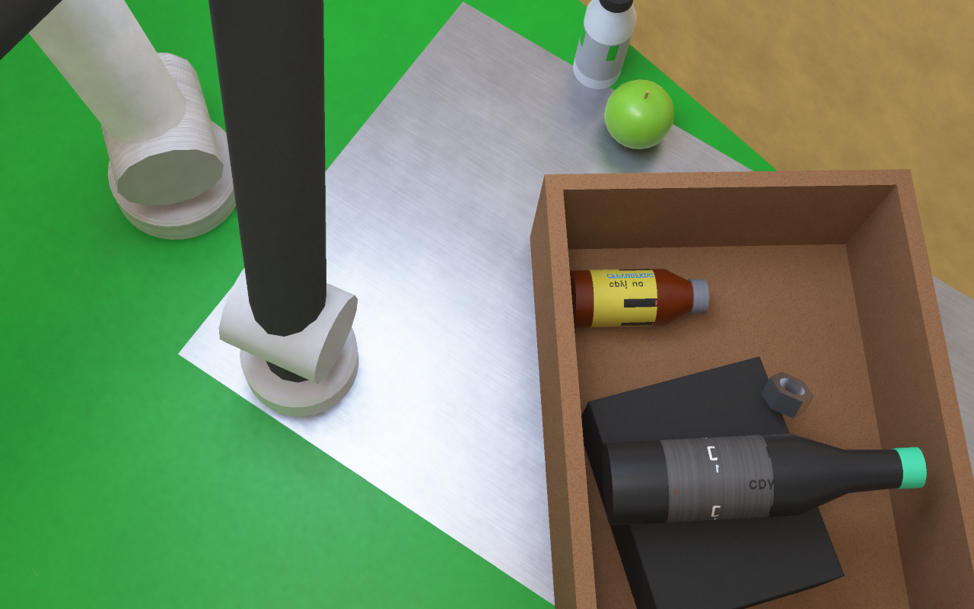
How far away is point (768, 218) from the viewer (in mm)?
968

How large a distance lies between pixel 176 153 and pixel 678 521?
471 mm

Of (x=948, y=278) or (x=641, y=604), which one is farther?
(x=948, y=278)

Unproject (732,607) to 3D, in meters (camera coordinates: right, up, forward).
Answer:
(0.181, -0.223, 0.837)

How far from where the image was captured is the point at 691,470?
810 millimetres

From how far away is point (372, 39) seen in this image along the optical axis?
1078mm

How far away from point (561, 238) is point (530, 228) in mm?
137

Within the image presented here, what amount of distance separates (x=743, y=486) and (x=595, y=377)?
0.638 ft

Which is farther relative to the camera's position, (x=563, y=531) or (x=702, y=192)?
(x=702, y=192)

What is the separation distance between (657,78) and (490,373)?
0.338 metres

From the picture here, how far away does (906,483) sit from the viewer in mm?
828

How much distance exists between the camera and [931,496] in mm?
871

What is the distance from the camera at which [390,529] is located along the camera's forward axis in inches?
35.92

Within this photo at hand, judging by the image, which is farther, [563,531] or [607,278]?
[607,278]

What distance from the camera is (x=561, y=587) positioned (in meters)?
0.854

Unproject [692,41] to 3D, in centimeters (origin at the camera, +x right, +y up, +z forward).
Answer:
(28.2, 36.2, 156.1)

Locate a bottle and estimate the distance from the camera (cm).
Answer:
(634, 297), 94.4 cm

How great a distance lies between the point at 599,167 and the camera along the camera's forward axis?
1043 millimetres
